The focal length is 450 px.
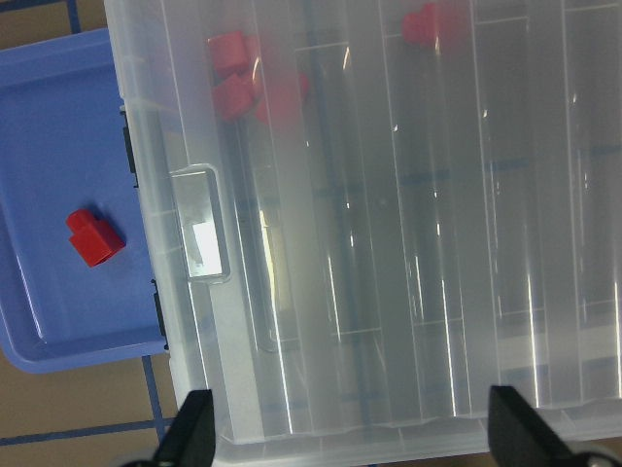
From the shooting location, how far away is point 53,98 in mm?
468

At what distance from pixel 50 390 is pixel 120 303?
0.448 feet

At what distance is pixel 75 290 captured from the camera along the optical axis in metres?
0.497

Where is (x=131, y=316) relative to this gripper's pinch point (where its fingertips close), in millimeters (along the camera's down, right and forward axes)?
(33, -214, 339)

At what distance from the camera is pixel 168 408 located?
20.16 inches

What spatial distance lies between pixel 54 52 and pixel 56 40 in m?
0.011

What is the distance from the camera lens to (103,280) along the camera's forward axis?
49.5cm

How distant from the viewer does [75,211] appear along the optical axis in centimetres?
47.2

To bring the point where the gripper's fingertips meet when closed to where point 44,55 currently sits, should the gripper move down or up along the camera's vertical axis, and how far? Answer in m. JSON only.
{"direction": "up", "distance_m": 0.234}

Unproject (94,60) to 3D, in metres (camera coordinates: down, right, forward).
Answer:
(-0.176, -0.220, 0.453)

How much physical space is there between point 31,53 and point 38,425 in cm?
40.9

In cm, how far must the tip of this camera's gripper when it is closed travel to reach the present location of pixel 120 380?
43.2

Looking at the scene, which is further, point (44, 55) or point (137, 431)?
point (137, 431)

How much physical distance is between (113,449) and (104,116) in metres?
0.377

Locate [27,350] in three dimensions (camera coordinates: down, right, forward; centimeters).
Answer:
(12.5, -31.1, 48.8)

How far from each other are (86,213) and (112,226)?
1.14 inches

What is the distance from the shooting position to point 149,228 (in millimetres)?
309

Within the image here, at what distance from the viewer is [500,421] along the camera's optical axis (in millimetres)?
136

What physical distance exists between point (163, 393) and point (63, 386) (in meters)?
0.116

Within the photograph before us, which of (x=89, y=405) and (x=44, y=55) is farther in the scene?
(x=89, y=405)

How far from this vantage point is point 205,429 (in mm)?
135

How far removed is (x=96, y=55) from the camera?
447 millimetres

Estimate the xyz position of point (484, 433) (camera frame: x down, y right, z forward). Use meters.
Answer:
(0.136, 0.117, 0.309)
